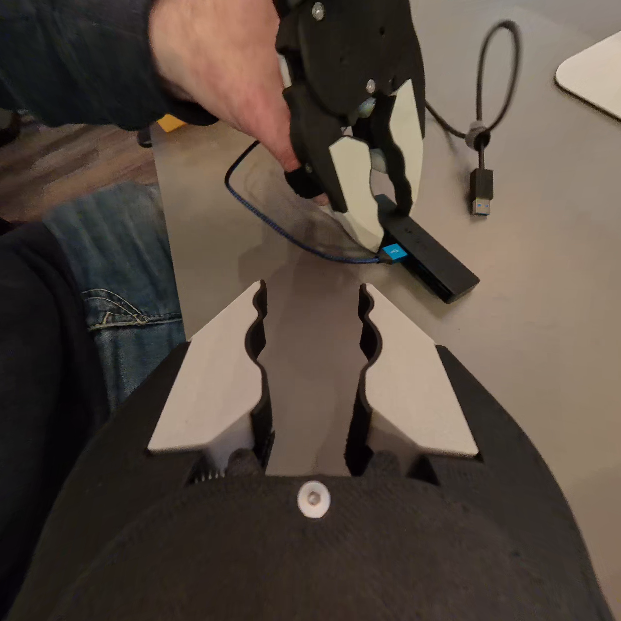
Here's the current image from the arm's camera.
Find the depth of the spot at column 340, row 148.

15.9 cm

Where along the depth axis is the spot at column 334, row 164, counting from the camera?

16.1 cm

Where along the depth axis is the spot at column 13, row 544, counting from the camera?

17.1 cm

